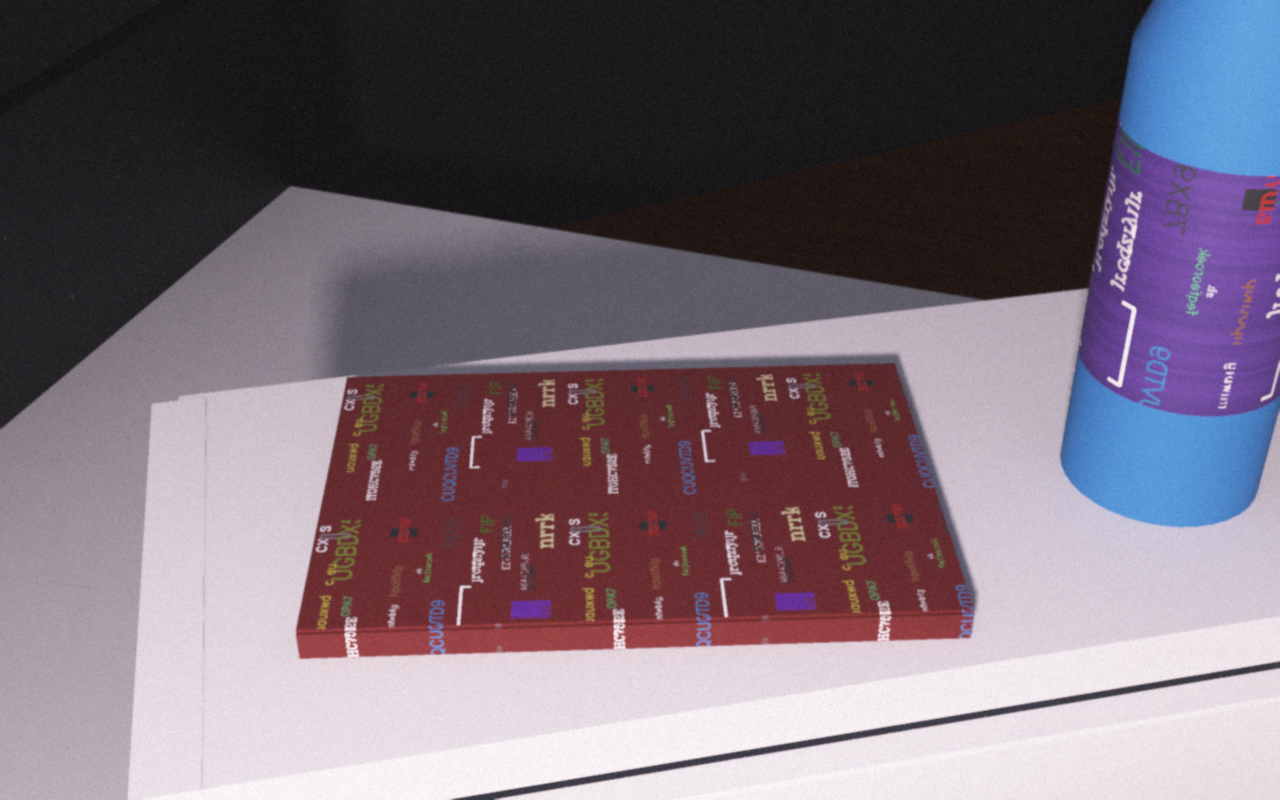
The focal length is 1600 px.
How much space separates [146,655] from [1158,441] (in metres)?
0.290

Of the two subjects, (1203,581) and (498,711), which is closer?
(498,711)

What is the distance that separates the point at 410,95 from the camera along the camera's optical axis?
2.418m

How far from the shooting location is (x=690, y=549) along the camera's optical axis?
0.454 metres

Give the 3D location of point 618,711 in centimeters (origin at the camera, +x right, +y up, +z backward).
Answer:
(-0.6, -8.1, -41.5)

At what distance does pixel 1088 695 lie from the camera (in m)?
0.607

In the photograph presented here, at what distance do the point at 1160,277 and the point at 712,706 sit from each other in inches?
6.64

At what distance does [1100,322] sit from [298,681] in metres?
0.246

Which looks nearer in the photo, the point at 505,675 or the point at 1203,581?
the point at 505,675

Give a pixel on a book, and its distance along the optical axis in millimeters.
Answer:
(628,514), 468 millimeters

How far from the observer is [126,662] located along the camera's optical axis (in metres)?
0.850

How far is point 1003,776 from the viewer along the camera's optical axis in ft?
1.435

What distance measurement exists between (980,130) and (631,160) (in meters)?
0.722

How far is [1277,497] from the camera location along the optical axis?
19.26 inches

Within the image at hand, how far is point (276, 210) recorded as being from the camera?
1.285 m

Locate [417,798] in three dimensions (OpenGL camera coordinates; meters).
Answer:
(-0.057, -0.102, -0.411)

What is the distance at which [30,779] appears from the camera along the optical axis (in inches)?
30.79
